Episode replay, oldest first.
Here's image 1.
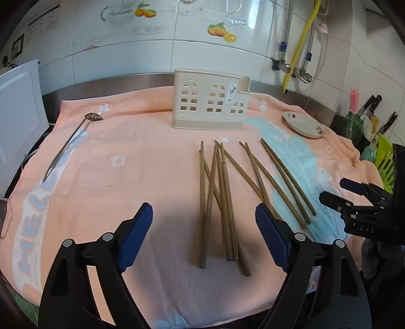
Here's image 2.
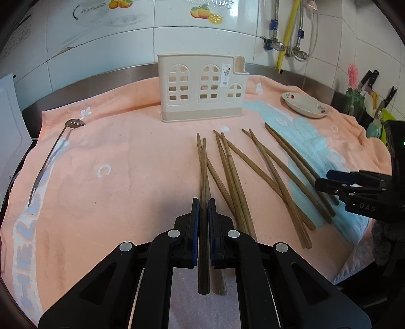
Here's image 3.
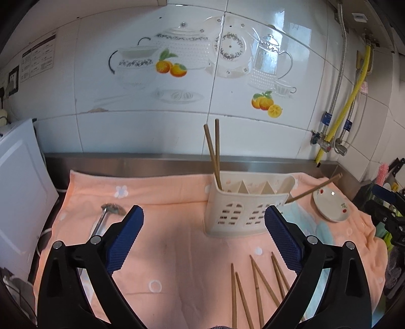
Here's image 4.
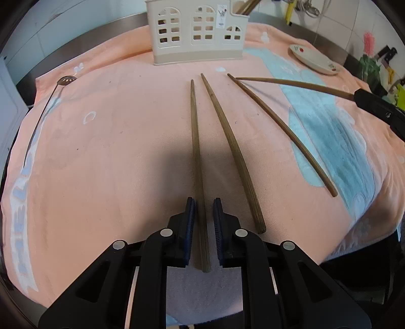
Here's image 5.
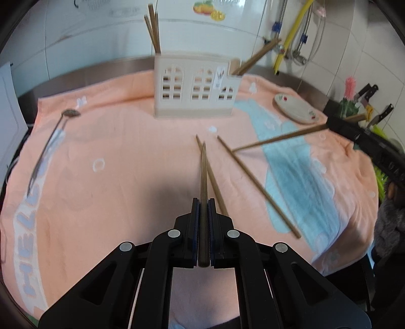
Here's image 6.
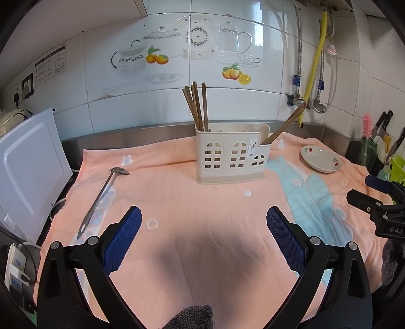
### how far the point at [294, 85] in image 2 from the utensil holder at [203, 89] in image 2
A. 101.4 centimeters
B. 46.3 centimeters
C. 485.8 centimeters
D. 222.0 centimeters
B. 46.3 centimeters

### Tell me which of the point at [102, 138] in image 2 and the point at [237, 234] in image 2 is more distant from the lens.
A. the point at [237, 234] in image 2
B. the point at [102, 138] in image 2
B. the point at [102, 138] in image 2

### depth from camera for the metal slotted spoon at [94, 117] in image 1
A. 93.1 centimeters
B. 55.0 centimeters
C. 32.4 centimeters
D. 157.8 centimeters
C. 32.4 centimeters

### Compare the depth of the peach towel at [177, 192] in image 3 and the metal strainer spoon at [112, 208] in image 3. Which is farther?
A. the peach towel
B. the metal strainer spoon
A. the peach towel

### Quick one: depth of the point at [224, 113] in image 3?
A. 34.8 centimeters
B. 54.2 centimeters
A. 34.8 centimeters

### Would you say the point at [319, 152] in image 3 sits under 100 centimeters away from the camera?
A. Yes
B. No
A. Yes

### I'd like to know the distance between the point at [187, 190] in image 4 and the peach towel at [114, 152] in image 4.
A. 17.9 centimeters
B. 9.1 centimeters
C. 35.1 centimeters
B. 9.1 centimeters

